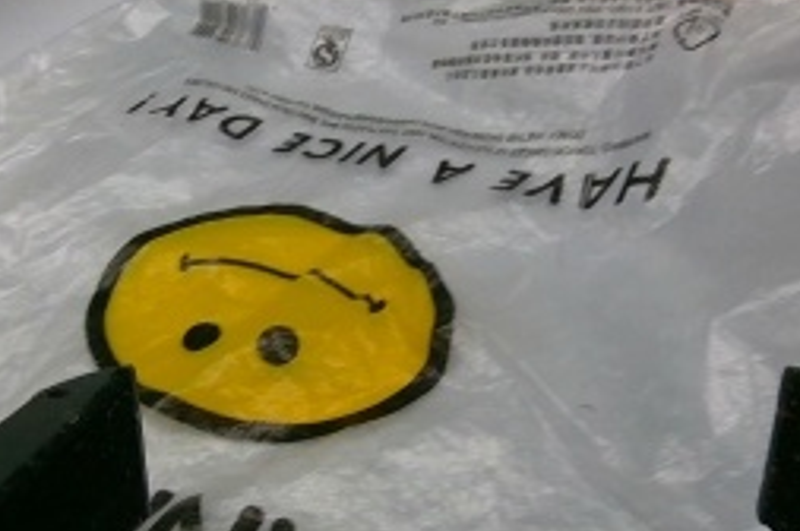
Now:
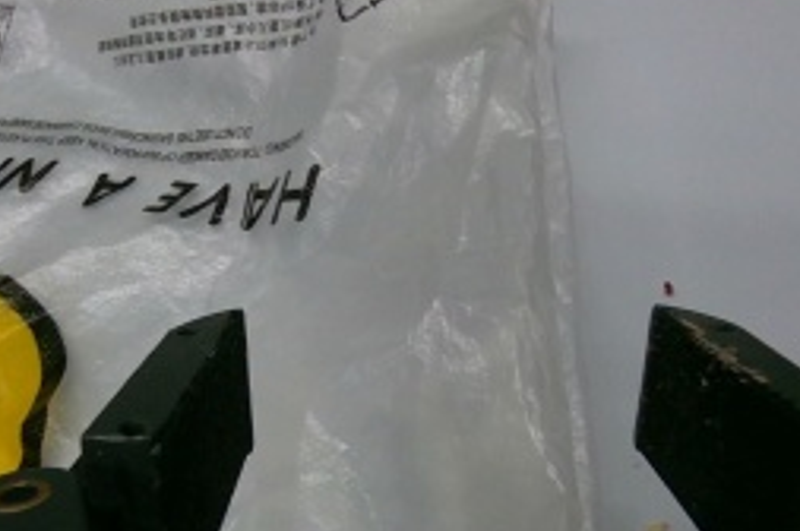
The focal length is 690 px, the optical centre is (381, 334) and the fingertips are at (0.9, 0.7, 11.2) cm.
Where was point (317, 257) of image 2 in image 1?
[667, 229]
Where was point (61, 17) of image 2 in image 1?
[396, 40]
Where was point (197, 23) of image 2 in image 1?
[534, 49]
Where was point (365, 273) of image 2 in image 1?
[719, 242]
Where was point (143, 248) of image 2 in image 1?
[494, 216]
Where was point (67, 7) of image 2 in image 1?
[405, 32]
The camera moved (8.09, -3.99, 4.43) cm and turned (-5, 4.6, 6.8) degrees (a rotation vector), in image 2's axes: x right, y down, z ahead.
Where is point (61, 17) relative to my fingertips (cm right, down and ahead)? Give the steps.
In image 1: (396, 40)
Lens distortion: small
Corrected for the turn = (396, 40) rotated by (5, -4.6, -6.8) degrees = (300, -32)
Disparity in x = 300 - 61 = 239 px
Pixels from centre = 300 - 381 = -81 px
Depth = (focal length × move right - pixels from centre × move ahead) / disparity = (690 × 8.09 - (-81) × 4.43) / 239 = (5582.1 - (-358.83)) / 239 = 5940.93 / 239 = 24.9 cm
Right of the camera ≈ -11.7 cm
Down from the camera ≈ -11.6 cm
From the fingertips = (right, down, depth) - fingertips = (-11.7, -11.6, 24.9) - (0.9, 0.7, 11.2) = (-12.6, -12.3, 13.7) cm
Would closing now pinch that exact spot? no
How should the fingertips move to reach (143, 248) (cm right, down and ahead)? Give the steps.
In image 1: (494, 216)
Lens distortion: small
Corrected for the turn = (494, 216) rotated by (5, -4.6, -6.8) degrees = (421, 145)
Disparity in x = 421 - 143 = 278 px
Pixels from centre = 421 - 381 = 40 px
Depth = (focal length × move right - pixels from centre × move ahead) / disparity = (690 × 8.09 - 40 × 4.43) / 278 = (5582.1 - 177.2) / 278 = 5404.9 / 278 = 19.4 cm
Right of the camera = (x - centre x) × depth / focal length = (143 - 381) × 19.4 / 690 = -6.7 cm
Down from the camera = (y - centre y) × depth / focal length = (248 - 334) × 19.4 / 690 = -2.4 cm
From the fingertips = (right, down, depth) - fingertips = (-6.7, -2.4, 19.4) - (0.9, 0.7, 11.2) = (-7.6, -3.1, 8.2) cm
Would closing now pinch that exact spot? no
